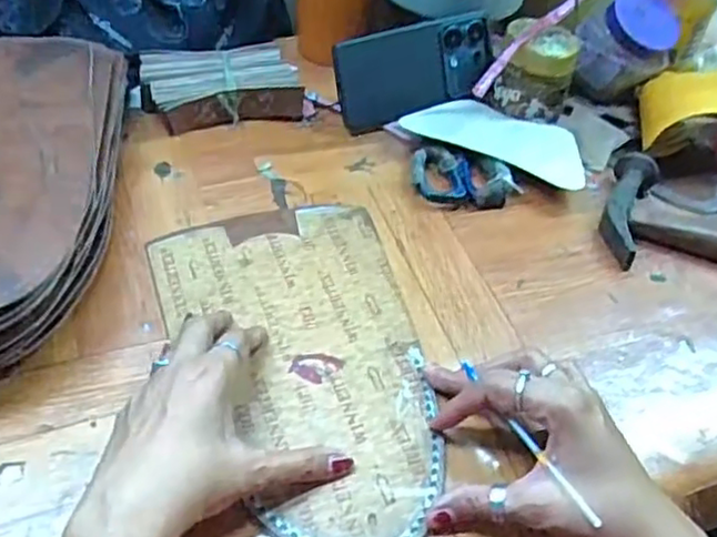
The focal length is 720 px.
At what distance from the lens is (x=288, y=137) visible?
25.37 inches

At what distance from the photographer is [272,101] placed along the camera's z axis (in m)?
0.65

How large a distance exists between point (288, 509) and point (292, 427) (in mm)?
52

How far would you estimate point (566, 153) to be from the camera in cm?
62.7

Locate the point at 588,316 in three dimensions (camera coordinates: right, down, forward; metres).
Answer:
(0.163, 0.034, 0.511)

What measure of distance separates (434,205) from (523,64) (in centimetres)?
16.1

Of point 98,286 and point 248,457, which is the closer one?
point 248,457

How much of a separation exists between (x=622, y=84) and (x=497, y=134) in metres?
0.15

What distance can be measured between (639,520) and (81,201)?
0.38 meters

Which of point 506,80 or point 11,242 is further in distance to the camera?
point 506,80

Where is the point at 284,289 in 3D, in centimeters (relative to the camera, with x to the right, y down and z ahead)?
(-5.2, 1.5, 51.3)

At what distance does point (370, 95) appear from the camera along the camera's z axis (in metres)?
0.64

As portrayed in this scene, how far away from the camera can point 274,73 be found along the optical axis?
2.153 ft

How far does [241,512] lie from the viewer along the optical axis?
15.73 inches

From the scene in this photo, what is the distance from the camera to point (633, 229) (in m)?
0.56

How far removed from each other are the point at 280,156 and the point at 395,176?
0.10 metres

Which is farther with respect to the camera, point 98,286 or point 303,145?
point 303,145

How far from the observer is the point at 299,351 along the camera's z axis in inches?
18.66

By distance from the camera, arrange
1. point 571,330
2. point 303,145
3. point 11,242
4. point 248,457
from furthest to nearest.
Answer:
point 303,145 > point 571,330 > point 11,242 > point 248,457

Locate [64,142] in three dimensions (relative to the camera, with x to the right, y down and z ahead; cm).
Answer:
(-20.9, -8.9, 51.5)

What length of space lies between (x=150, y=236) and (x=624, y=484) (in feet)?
1.21

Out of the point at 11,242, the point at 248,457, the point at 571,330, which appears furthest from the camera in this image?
the point at 571,330

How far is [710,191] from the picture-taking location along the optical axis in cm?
63.3
